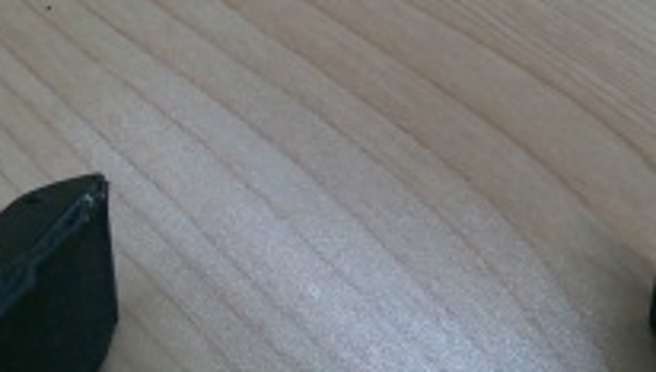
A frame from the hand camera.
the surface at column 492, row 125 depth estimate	119 millimetres
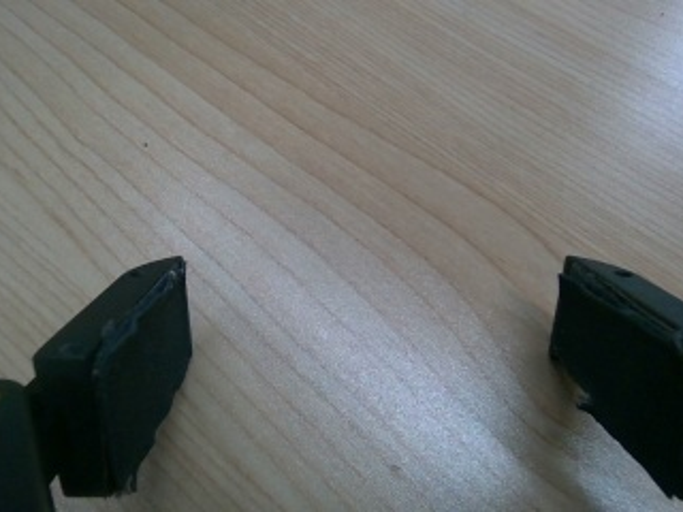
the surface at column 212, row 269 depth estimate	113 millimetres
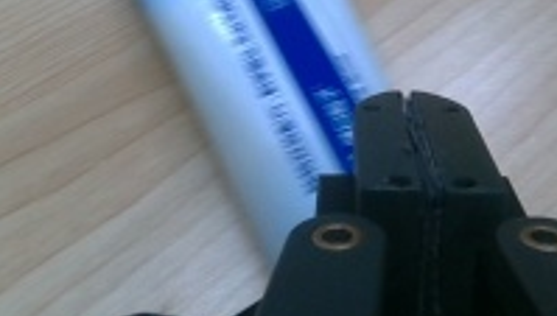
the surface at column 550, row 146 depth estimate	150 millimetres
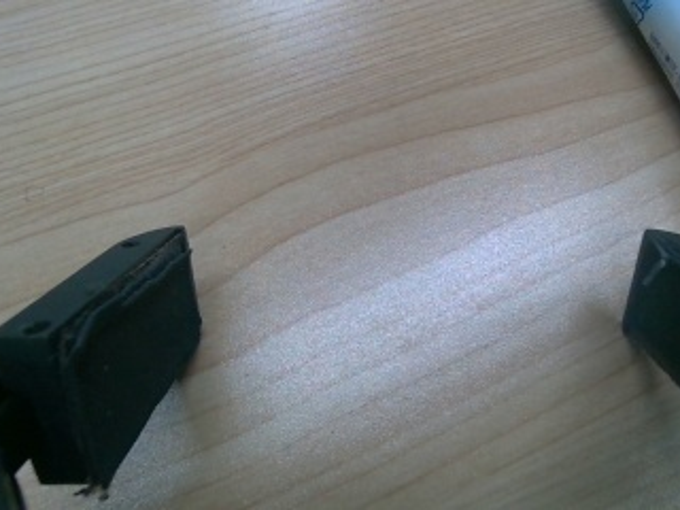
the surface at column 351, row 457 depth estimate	90 millimetres
